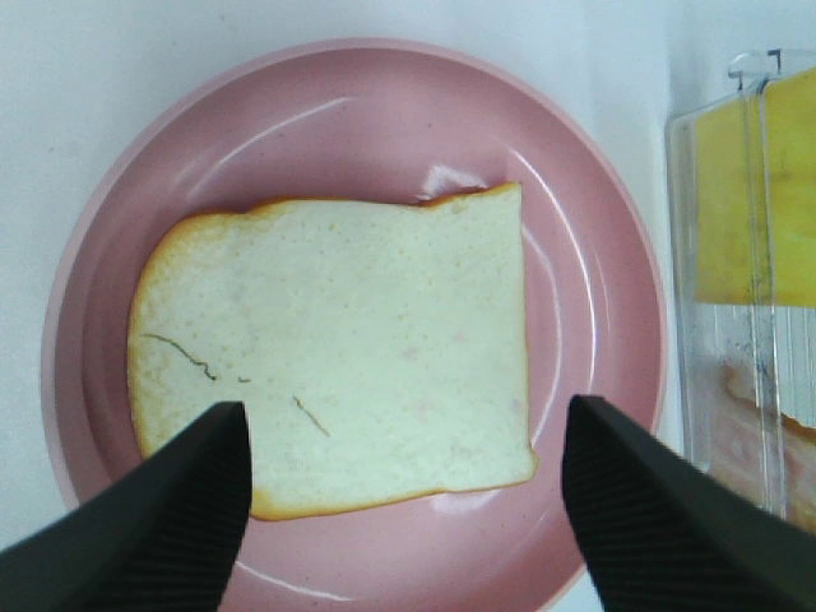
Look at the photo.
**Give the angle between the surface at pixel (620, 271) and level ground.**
60 degrees

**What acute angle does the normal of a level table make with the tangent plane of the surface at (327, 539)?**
88 degrees

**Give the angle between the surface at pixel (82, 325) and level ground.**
39 degrees

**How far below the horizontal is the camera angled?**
69 degrees

